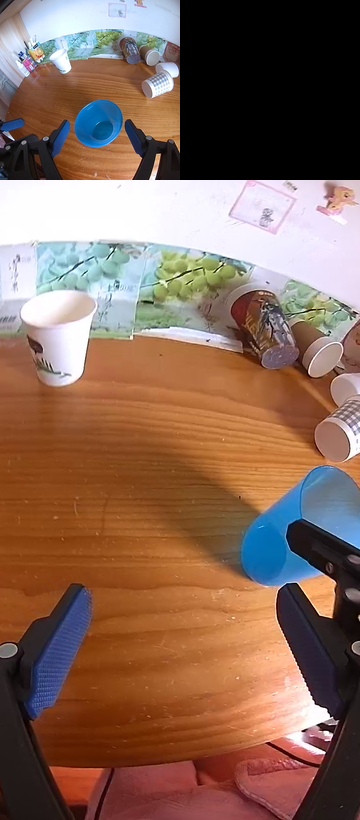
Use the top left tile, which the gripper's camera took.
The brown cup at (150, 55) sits 24.0 cm from the camera.
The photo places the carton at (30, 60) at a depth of 41.0 cm.
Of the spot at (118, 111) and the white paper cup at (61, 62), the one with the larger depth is the white paper cup at (61, 62).
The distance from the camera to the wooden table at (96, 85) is 27.2 cm.
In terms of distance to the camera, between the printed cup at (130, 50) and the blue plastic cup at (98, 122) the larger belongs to the printed cup.
